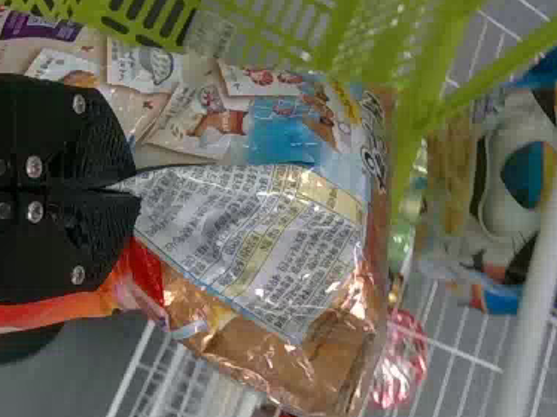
Tell me the distance between the camera and point (496, 228). Use inches.
Answer: 17.5 inches
What's the distance to point (490, 122) from the camera position? Use inches.
Answer: 18.9 inches
Depth reading at point (416, 371)? Use inches.
Answer: 23.5 inches
Estimate how far from the lens point (26, 234) is. Use inches.
Answer: 5.2 inches
